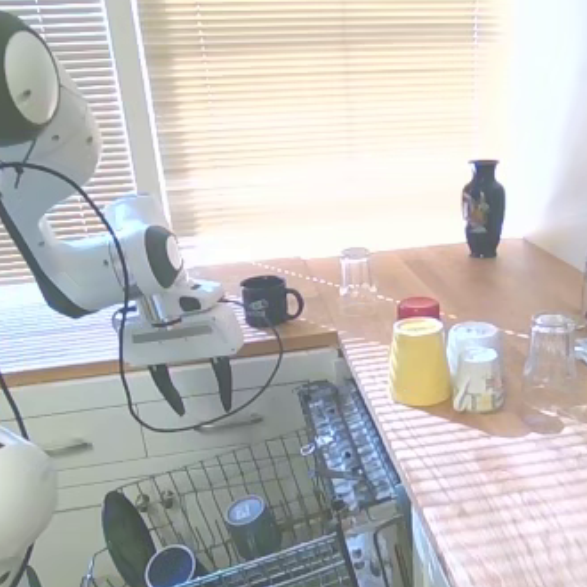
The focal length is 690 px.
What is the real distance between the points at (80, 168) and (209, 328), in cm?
35.5
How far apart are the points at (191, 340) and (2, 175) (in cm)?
38.2
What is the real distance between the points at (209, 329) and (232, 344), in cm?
4.1
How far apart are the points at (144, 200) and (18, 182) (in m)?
0.260
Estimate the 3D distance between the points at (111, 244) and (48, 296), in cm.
10.4
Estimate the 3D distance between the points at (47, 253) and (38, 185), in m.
0.140
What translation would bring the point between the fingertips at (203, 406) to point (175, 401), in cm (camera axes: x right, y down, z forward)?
-4.5, -0.9, -0.5
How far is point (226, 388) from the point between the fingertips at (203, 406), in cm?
5.8
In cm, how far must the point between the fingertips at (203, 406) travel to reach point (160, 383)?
7.7
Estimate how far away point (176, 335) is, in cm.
106.2
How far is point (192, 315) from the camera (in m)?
1.028
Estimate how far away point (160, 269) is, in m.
0.918
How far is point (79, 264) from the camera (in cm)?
90.1
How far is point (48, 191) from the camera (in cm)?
74.3
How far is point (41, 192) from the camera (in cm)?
74.5
